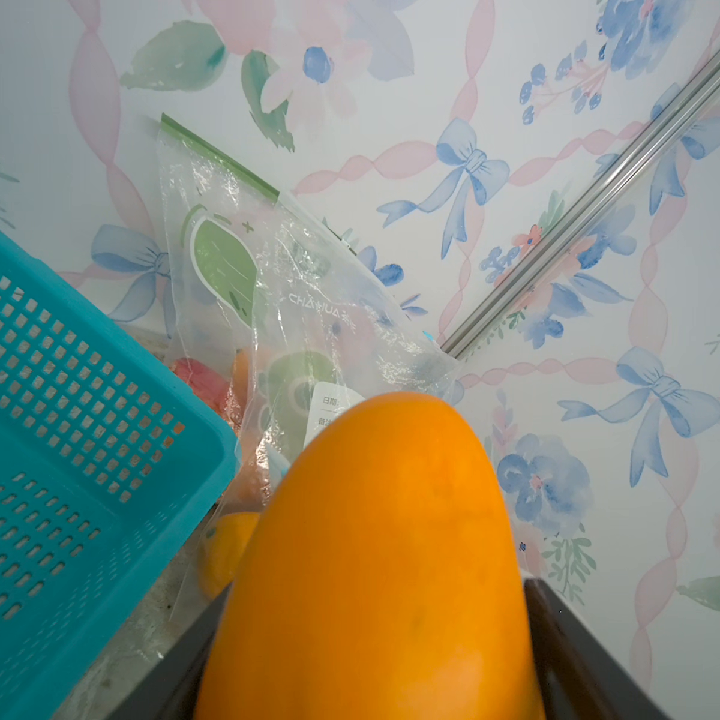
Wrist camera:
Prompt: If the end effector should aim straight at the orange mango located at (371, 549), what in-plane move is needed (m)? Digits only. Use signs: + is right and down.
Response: (-0.003, -0.032)

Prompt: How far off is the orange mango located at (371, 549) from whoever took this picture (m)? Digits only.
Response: 0.067

